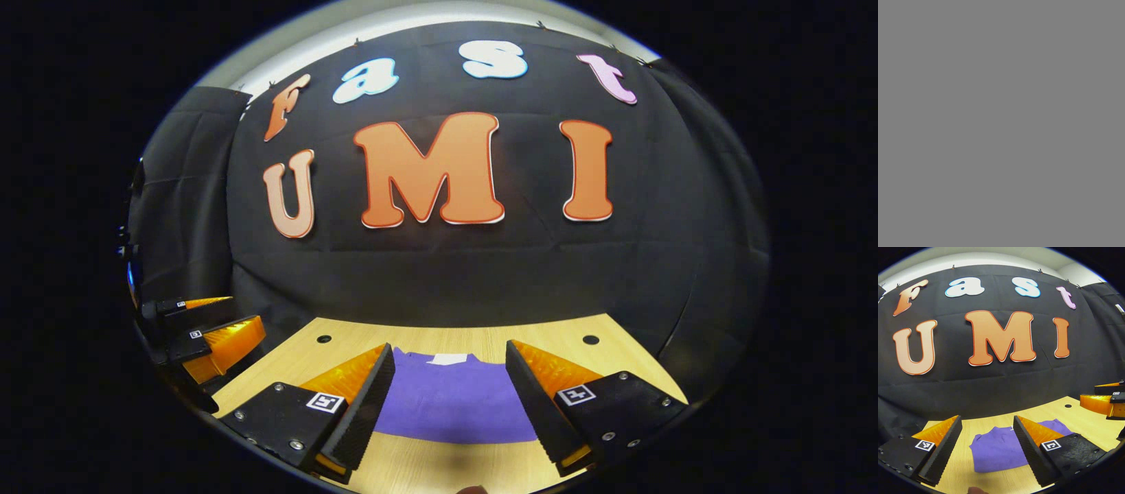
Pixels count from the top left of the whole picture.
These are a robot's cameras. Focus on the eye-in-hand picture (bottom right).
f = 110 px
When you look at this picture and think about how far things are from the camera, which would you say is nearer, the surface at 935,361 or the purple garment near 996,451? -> The purple garment near 996,451
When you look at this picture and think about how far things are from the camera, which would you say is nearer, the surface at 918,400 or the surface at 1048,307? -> The surface at 918,400
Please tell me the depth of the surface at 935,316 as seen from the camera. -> 463 mm
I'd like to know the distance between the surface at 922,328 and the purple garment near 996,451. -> 796 mm
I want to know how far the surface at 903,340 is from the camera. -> 432 mm
